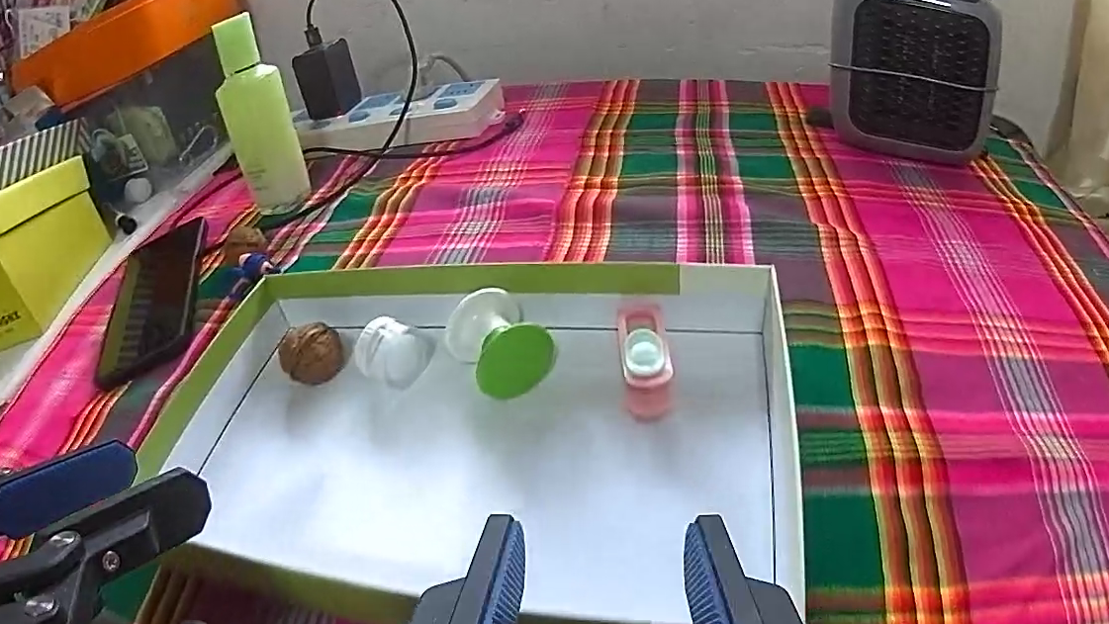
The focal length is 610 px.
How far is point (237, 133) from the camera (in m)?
0.353
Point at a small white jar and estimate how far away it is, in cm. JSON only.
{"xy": [394, 352], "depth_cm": 24.0}
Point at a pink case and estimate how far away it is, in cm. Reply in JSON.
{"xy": [645, 361], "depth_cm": 21.8}
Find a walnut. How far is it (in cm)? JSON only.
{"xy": [311, 352], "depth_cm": 24.8}
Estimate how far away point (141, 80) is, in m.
0.428
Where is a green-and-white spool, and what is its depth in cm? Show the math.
Location: (504, 346)
Edge pixels: (459, 305), (536, 383)
Span in the image = sqrt((536 - 459)^2 + (383 - 305)^2) = 110 px
True span ≈ 4.4 cm
Depth = focal length * true span / span in the image = 610 * 4.4 / 110 = 24.4 cm
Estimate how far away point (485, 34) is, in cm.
56.0
